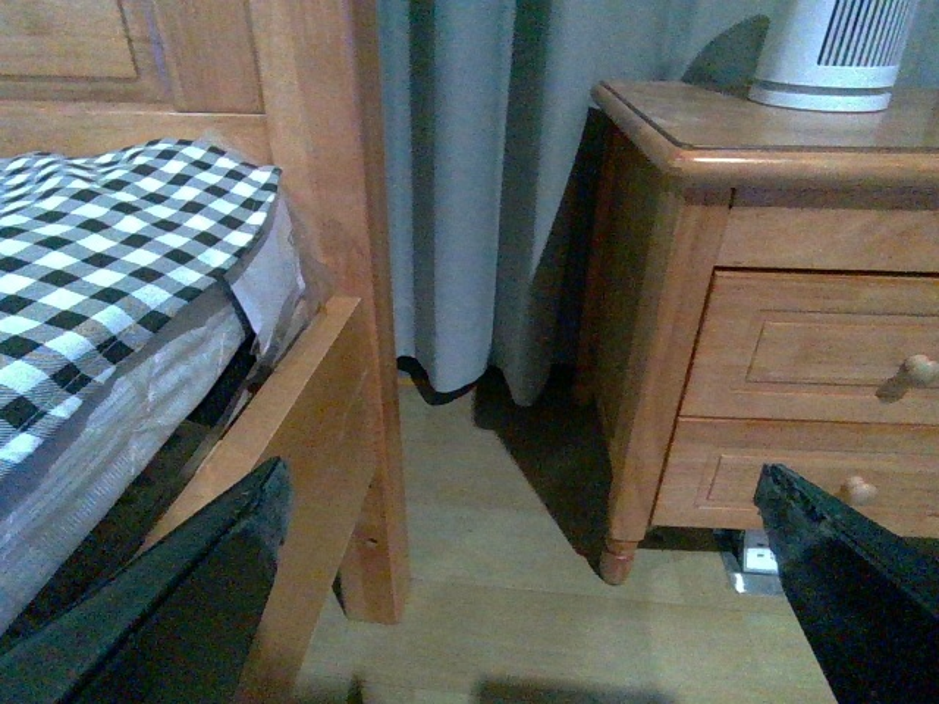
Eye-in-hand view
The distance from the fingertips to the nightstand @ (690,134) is 0.406 m.
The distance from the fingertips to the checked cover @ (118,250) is 0.232 m.
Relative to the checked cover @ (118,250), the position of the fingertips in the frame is lower.
